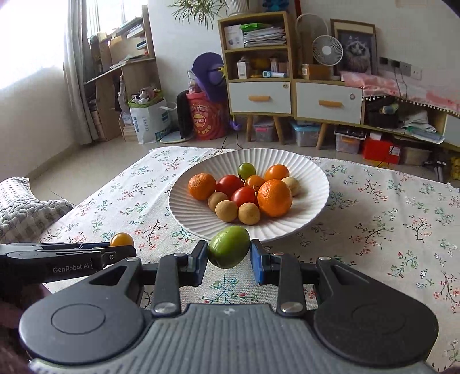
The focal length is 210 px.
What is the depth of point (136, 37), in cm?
145.8
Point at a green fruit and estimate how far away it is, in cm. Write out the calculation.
Position in the image: (229, 250)
Opposite edges: (212, 264), (246, 230)
Apparent size = √((246 - 212)² + (264 - 230)²) = 48 px
Physical size ≈ 3.2 cm
Depth = focal length · physical size / apparent size = 210 · 3.2 / 48 = 14.0 cm
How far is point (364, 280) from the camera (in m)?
0.064
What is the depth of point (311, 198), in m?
0.243
